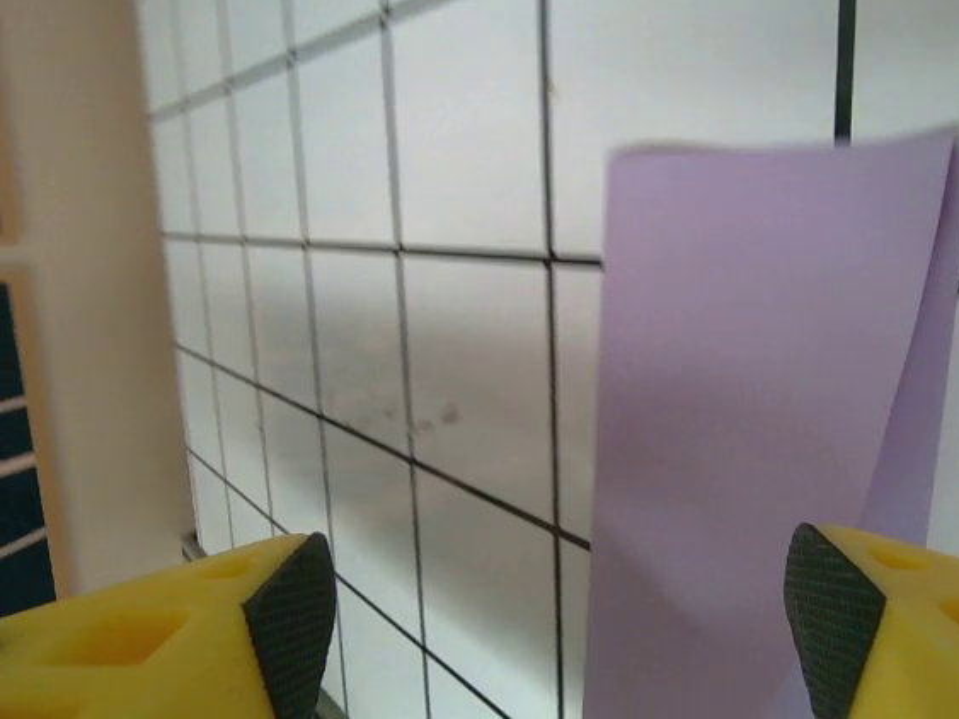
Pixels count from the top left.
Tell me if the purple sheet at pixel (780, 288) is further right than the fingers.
Yes.
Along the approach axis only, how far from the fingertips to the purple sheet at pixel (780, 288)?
0.09 metres.
